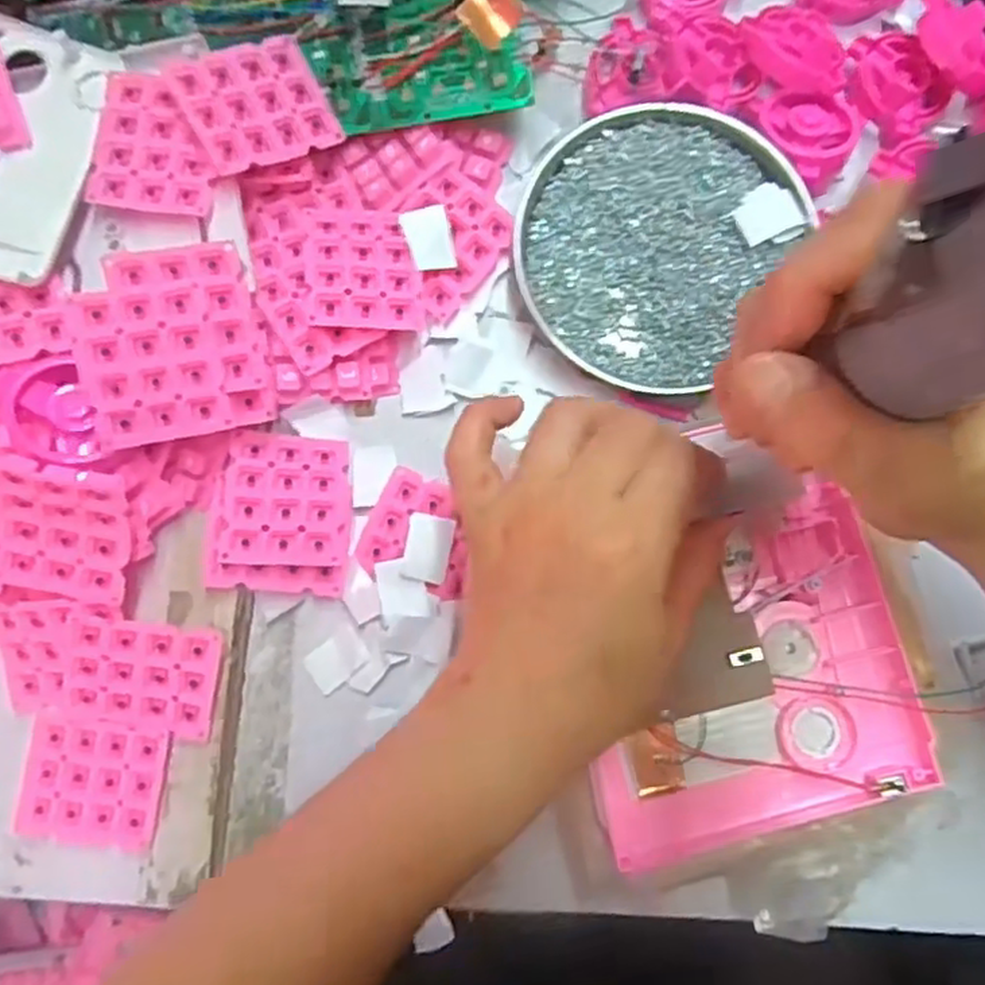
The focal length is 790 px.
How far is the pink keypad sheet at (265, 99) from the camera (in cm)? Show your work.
Opposite edges: (190, 125), (319, 84)
True span ≈ 5.9 cm
Span in pixels = √((319 - 190)² + (125 - 84)²) = 135 px
Depth = focal length × true span / span in pixels = 790 × 5.9 / 135 = 34.5 cm
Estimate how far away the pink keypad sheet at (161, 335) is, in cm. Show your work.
Opposite edges: (150, 250), (188, 439)
True span ≈ 7.7 cm
Span in pixels = √((188 - 150)² + (439 - 250)²) = 193 px
Depth = focal length × true span / span in pixels = 790 × 7.7 / 193 = 31.5 cm
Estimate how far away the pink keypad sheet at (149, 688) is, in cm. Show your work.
Opposite edges: (65, 665), (217, 689)
True span ≈ 6.5 cm
Span in pixels = √((217 - 65)² + (689 - 665)²) = 154 px
Depth = focal length × true span / span in pixels = 790 × 6.5 / 154 = 33.3 cm
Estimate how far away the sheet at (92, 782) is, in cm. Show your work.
Opposite edges: (23, 772), (161, 799)
True span ≈ 6.0 cm
Span in pixels = √((161 - 23)² + (799 - 772)²) = 141 px
Depth = focal length × true span / span in pixels = 790 × 6.0 / 141 = 33.6 cm
